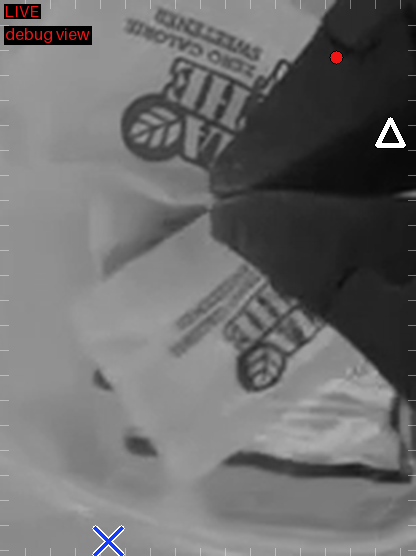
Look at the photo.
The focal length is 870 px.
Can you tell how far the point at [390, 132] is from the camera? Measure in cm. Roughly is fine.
That's 7 centimetres.

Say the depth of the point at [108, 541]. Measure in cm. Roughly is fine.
17 centimetres, roughly.

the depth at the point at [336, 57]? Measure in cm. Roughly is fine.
The depth is 7 centimetres.

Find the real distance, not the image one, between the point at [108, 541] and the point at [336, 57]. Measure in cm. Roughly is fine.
approx 12 centimetres

